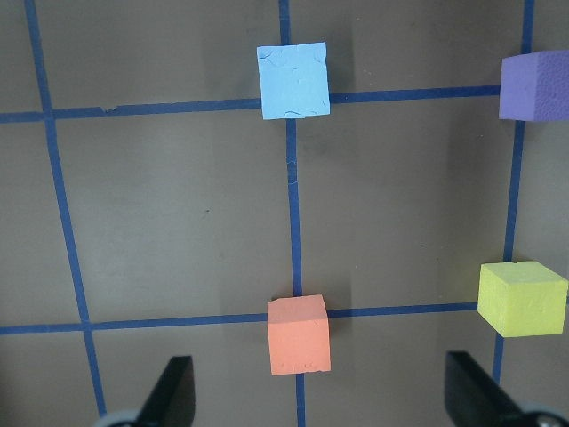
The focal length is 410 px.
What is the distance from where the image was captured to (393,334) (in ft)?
1.587

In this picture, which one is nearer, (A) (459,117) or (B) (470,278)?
(A) (459,117)

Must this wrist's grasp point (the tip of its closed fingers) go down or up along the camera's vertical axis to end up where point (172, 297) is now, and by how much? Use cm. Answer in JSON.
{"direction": "down", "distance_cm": 3.6}

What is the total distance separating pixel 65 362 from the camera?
487 mm

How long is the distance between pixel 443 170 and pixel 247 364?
1.029 feet

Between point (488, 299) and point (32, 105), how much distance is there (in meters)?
0.518

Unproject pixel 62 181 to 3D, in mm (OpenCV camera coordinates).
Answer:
(-235, -36, 434)

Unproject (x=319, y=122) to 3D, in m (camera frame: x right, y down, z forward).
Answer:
(0.035, -0.095, 0.423)

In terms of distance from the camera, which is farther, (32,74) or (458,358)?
(32,74)

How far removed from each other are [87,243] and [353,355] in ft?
1.077

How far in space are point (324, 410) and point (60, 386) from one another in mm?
322

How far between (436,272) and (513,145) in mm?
158

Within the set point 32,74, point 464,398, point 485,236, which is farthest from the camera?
point 485,236

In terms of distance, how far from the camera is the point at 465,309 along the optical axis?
47.7 centimetres

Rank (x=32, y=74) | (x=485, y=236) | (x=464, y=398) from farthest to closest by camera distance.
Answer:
1. (x=485, y=236)
2. (x=32, y=74)
3. (x=464, y=398)

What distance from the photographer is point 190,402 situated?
0.466 feet

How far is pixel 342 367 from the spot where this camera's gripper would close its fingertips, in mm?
359

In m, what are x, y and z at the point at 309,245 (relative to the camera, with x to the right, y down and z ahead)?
(0.027, 0.034, 0.456)

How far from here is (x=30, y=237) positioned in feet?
1.469

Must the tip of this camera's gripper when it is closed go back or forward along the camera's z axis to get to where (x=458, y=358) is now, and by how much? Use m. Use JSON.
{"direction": "back", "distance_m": 0.024}

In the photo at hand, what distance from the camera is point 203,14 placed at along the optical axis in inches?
15.64

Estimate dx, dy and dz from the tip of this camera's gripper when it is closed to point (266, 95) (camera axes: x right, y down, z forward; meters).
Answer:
(-0.029, -0.161, 0.199)

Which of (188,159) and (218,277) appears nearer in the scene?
(188,159)

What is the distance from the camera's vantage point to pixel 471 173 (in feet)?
1.438

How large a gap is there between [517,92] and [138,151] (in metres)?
0.376

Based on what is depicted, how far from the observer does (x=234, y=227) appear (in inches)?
17.69

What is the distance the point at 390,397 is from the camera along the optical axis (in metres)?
0.504
